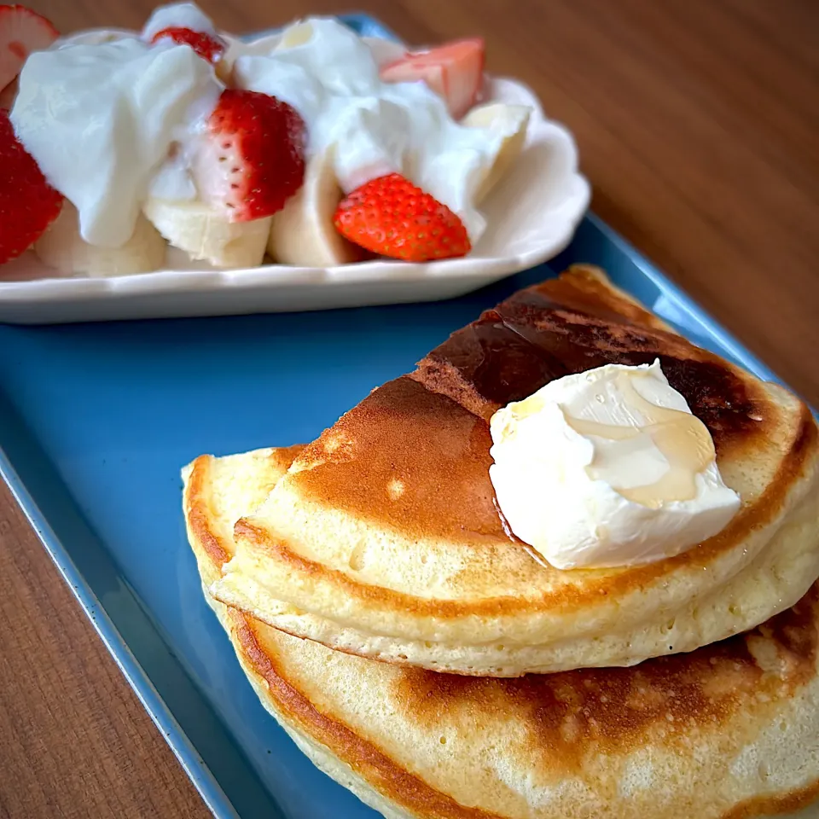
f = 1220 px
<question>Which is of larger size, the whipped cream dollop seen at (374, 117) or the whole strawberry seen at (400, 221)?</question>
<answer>whipped cream dollop</answer>
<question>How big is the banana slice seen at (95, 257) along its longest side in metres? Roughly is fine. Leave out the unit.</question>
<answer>0.03</answer>
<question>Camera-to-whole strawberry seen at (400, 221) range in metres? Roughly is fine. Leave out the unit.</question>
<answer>0.29</answer>
